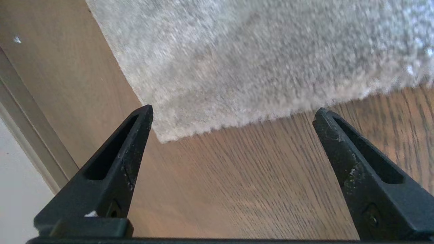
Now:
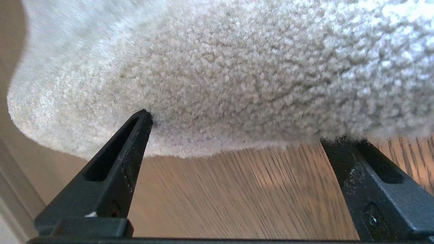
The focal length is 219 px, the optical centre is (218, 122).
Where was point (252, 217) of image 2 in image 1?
[310, 156]
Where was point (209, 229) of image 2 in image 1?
[256, 173]
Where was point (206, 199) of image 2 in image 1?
[254, 139]
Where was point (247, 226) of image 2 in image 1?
[302, 167]
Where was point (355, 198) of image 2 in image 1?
on the gripper
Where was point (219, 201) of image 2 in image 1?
[270, 140]
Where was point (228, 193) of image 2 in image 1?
[282, 130]
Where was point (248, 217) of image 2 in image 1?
[305, 156]
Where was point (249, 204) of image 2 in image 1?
[308, 141]
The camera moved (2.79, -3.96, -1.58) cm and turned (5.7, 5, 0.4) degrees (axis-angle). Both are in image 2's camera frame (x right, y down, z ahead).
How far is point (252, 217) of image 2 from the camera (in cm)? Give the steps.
Match in image 1: (310, 156)
Lens distortion: small
Without the rotation = (310, 156) rotated by (-5.7, -5, -0.4) degrees = (290, 177)
Parallax in y = 177 − 217 = -40 px
Pixels from centre = 177 − 122 = 55 px
Depth = (focal length × move down − pixels from centre × move ahead) / parallax = (219 × (-3.96) − 55 × (-1.58)) / (-40) = (-867.24 − (-86.9)) / (-40) = -780.34 / (-40) = 19.5 cm
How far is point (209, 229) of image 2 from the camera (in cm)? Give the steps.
Match in image 1: (256, 173)
Lens distortion: small
Without the rotation = (256, 173) rotated by (-5.7, -5, -0.4) degrees = (238, 196)
Parallax in y = 196 − 229 = -33 px
Pixels from centre = 196 − 122 = 74 px
Depth = (focal length × move down − pixels from centre × move ahead) / parallax = (219 × (-3.96) − 74 × (-1.58)) / (-33) = (-867.24 − (-116.92)) / (-33) = -750.32 / (-33) = 22.7 cm
